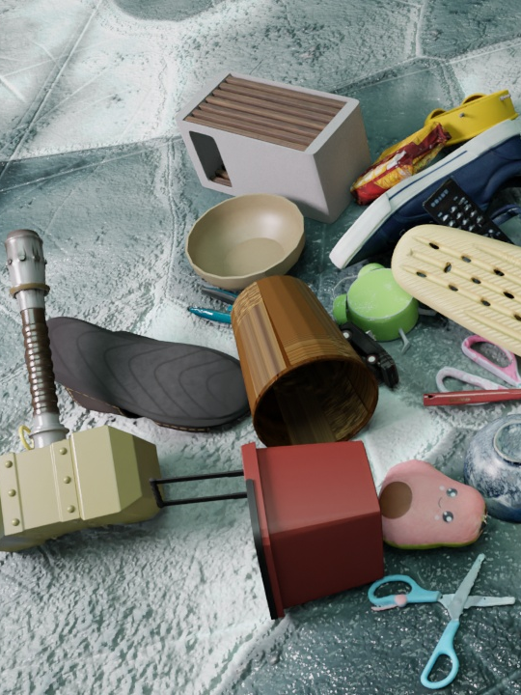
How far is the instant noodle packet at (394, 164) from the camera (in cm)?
113.5
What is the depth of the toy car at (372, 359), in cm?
98.3
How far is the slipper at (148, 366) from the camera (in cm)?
100.1
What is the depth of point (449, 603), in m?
0.79
